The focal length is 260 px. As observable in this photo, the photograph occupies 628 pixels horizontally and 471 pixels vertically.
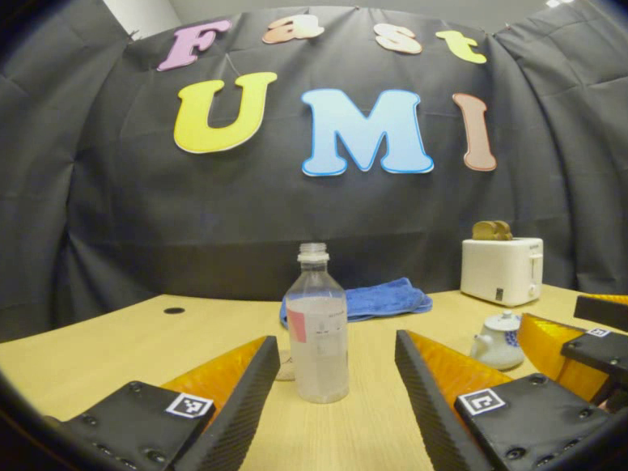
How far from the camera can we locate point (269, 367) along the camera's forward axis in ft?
0.39

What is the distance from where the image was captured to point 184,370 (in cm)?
30.9

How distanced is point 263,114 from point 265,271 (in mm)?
518

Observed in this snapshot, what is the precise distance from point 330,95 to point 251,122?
255 millimetres

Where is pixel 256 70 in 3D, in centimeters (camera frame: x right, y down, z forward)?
(-20.1, -61.9, 68.4)

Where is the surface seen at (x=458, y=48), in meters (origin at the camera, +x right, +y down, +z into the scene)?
(0.572, -0.857, 0.650)

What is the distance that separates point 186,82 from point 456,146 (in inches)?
37.73

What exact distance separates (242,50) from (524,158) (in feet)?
3.66

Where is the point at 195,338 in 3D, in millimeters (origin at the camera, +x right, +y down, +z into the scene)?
(-234, 231, 433)

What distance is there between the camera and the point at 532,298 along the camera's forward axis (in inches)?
15.82

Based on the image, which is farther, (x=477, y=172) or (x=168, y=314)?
(x=477, y=172)

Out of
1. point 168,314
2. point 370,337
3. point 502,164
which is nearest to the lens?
point 370,337

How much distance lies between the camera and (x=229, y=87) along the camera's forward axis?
69.0 cm

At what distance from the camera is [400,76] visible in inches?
26.08

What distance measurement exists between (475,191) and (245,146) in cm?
69.6

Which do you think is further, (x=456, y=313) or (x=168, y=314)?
(x=168, y=314)

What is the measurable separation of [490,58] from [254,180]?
1127 millimetres

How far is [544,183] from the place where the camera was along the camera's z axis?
0.64m

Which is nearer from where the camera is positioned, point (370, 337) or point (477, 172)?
point (370, 337)

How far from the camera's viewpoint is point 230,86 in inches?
27.16

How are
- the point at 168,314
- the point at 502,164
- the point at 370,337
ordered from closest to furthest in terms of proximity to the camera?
the point at 370,337, the point at 168,314, the point at 502,164

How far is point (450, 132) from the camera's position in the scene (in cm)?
65.6

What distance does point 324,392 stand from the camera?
24.1 centimetres
